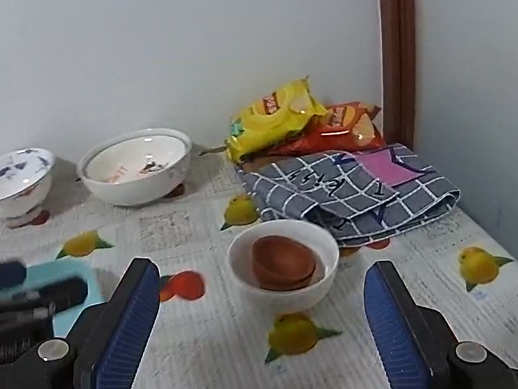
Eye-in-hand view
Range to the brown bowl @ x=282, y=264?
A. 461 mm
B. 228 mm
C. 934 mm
A.
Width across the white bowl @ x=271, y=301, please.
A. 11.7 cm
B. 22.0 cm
A.
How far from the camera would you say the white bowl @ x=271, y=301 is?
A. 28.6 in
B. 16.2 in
B.
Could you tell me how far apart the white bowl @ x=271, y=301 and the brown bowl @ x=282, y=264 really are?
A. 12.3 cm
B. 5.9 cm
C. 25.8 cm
B.
